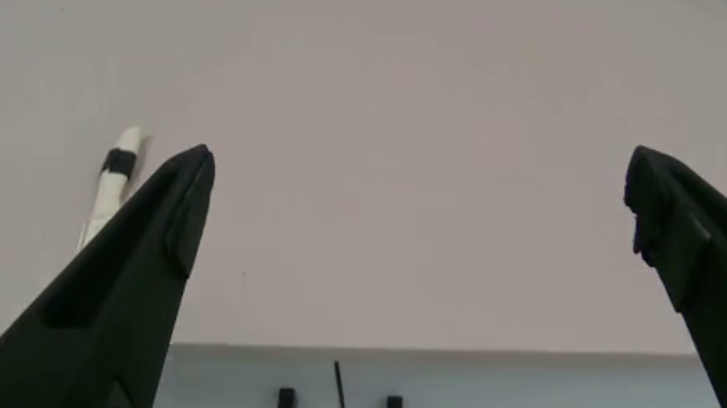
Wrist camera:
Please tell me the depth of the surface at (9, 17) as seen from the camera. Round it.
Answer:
60 centimetres
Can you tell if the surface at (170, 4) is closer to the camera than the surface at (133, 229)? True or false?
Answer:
false
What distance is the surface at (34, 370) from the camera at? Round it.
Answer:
7 centimetres
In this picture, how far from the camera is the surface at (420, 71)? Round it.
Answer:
52 centimetres
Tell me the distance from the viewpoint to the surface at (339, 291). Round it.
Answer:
37 centimetres
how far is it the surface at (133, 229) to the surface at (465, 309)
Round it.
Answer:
29 centimetres
